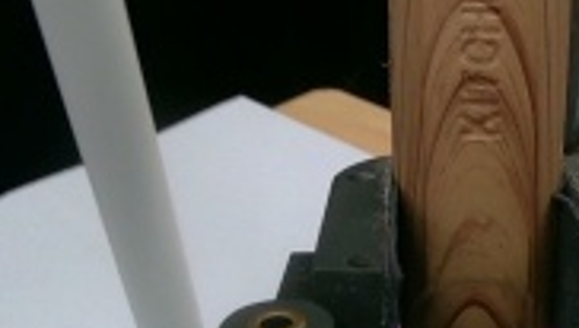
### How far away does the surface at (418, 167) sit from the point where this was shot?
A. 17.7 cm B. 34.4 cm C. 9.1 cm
C.

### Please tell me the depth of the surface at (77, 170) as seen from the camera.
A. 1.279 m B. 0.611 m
B.

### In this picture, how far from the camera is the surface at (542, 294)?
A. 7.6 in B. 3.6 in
B.

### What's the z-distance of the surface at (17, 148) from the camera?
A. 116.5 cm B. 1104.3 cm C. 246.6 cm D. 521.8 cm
A.

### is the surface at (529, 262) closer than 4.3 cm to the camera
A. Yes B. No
B.

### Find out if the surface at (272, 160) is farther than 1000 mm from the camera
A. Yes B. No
B.

